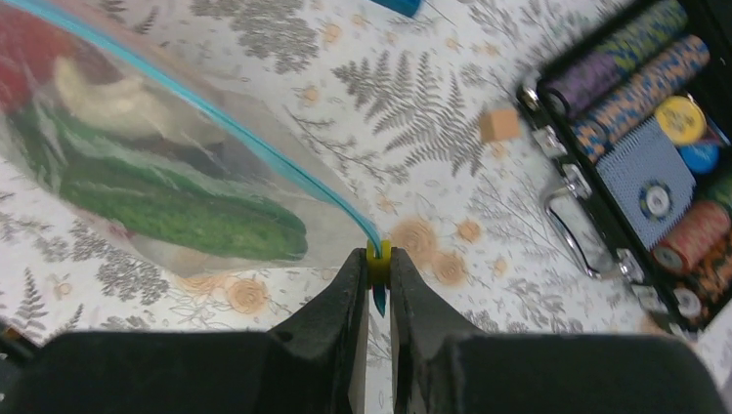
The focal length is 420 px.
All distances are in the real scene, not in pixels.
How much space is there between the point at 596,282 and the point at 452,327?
0.396 m

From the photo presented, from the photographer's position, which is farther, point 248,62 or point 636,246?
point 636,246

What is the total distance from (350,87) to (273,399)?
1.149 ft

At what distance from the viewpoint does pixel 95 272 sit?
1.023 ft

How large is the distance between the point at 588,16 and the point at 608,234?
0.743 ft

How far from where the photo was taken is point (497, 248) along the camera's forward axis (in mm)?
387

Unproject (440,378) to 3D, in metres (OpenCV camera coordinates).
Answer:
(0.006, 0.013, 0.031)

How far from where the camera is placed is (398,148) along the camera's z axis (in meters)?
0.369

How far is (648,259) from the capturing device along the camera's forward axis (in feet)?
1.234

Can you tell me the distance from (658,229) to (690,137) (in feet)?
0.347

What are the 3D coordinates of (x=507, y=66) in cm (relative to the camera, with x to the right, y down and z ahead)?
(13.6, -13.5, 39.8)

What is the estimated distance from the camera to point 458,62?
15.22 inches

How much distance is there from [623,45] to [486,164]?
0.166 metres

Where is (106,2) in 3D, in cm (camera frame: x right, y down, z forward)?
(-19.6, -15.4, 32.2)

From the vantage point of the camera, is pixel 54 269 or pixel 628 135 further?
pixel 628 135

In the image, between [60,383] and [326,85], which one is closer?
[60,383]

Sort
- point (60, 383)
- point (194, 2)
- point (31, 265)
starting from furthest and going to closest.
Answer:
1. point (194, 2)
2. point (31, 265)
3. point (60, 383)

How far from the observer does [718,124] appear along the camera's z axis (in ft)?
1.402

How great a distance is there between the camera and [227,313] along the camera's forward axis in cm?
33.1

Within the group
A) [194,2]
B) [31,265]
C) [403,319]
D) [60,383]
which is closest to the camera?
[60,383]

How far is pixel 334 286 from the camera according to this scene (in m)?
0.105

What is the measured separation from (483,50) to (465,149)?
0.098 meters

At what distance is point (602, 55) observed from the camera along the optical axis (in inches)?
14.68
